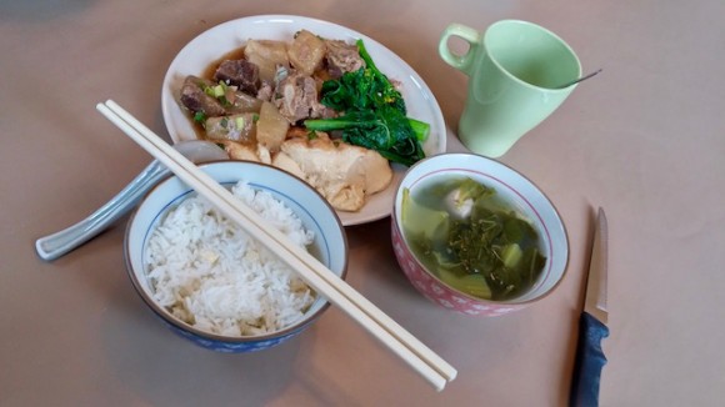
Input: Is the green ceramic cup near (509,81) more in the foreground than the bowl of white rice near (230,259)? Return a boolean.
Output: false
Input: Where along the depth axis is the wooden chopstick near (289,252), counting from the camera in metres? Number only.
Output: 0.375
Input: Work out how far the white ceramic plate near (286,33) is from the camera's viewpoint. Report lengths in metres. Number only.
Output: 0.569
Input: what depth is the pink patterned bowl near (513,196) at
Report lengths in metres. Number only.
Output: 0.460
